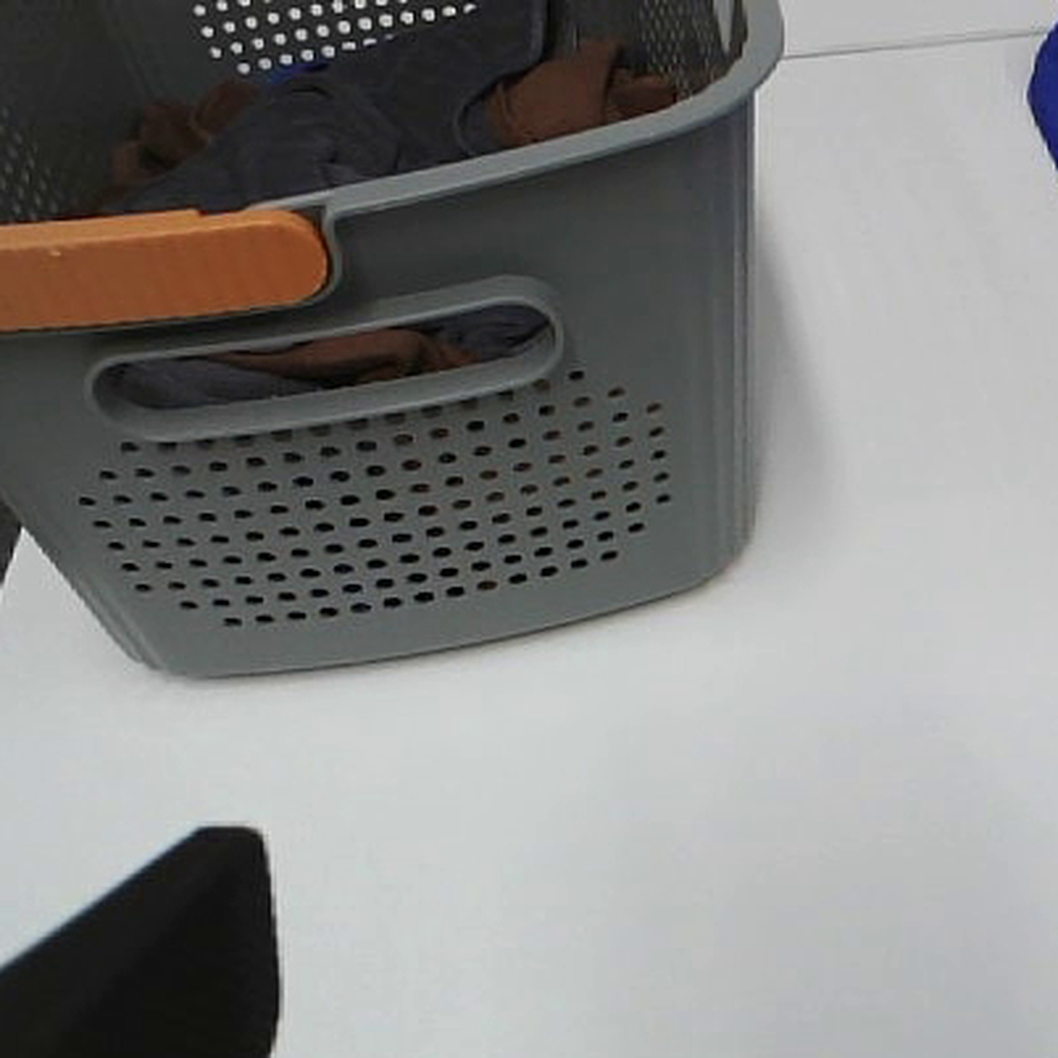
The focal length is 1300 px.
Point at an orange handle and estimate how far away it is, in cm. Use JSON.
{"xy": [88, 264], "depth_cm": 29.7}
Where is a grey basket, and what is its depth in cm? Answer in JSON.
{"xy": [403, 503], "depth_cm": 38.6}
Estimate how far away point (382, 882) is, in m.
0.40
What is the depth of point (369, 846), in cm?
40.9
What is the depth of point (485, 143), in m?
0.56
